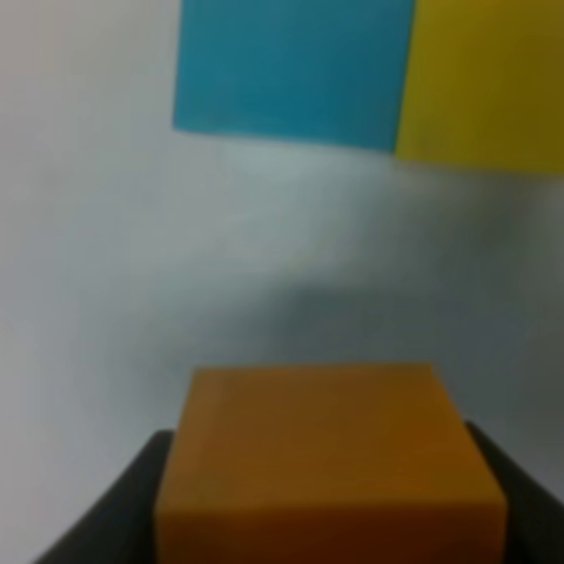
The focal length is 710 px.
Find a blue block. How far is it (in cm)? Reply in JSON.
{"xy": [293, 69], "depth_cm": 12.8}
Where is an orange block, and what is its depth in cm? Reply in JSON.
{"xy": [246, 475], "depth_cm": 10.1}
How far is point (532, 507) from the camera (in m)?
0.105
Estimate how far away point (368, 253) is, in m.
0.174
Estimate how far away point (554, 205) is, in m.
0.166
